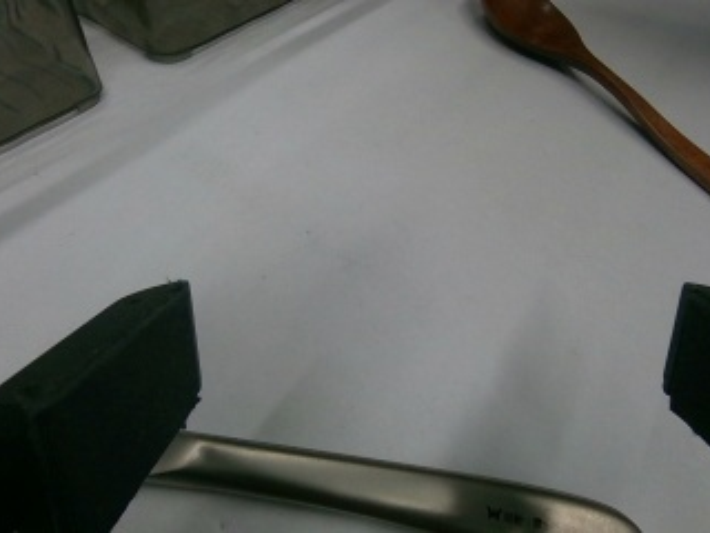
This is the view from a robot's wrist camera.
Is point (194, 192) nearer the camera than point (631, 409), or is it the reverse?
point (631, 409)
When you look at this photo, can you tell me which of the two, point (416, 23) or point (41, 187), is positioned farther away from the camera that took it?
point (416, 23)
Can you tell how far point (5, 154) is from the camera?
16.5cm
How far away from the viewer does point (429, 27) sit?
24.2cm
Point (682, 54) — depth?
25.7cm
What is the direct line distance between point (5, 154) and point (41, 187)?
2.1cm
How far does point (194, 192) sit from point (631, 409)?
15.0cm
